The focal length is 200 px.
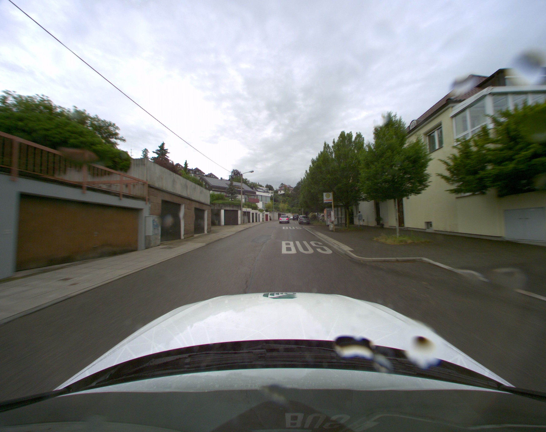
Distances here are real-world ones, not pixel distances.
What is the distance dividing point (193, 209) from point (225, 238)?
3.71m

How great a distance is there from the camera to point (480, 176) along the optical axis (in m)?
7.63

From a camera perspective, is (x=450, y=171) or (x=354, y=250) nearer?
(x=354, y=250)

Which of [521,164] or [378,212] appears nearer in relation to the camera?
[521,164]

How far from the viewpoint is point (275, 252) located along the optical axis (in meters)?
8.35

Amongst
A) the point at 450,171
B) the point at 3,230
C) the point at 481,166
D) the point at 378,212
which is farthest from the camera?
the point at 378,212

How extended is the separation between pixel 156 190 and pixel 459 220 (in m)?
16.0

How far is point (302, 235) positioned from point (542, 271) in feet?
37.5

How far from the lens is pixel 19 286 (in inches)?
173

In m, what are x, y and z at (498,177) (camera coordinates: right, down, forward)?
(7.81, -1.30, 7.21)

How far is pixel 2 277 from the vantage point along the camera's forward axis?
16.0 feet

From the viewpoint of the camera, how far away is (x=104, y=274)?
5.36 metres

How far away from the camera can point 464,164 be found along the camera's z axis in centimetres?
799

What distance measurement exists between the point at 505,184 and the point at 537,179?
0.73 metres

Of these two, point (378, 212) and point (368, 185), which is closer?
point (368, 185)

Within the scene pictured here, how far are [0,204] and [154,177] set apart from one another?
6267 millimetres

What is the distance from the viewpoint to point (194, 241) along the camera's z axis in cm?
1187

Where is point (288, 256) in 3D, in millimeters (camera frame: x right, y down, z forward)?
(450, 1540, 7646)

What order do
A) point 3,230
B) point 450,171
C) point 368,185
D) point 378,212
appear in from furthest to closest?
1. point 378,212
2. point 368,185
3. point 450,171
4. point 3,230

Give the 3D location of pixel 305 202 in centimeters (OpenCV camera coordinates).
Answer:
(487, -200, 3409)

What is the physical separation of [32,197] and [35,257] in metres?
1.65

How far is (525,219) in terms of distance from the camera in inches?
307

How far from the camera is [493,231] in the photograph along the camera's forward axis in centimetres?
890
